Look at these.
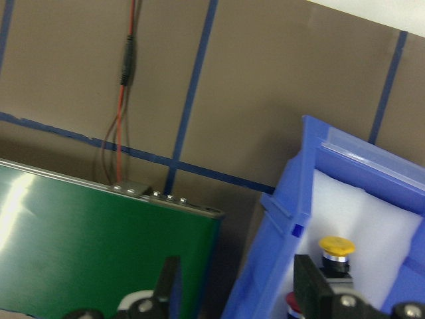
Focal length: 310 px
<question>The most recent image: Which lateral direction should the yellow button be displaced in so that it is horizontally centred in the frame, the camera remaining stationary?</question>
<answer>Left</answer>
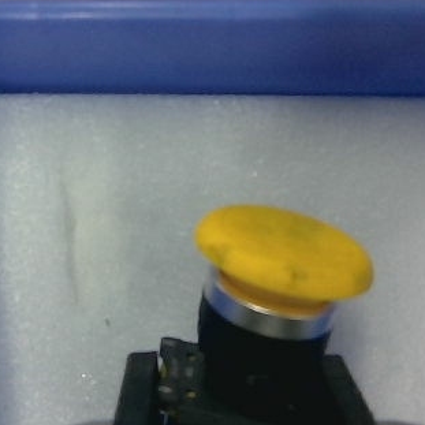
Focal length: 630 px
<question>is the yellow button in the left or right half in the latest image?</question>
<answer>Right</answer>
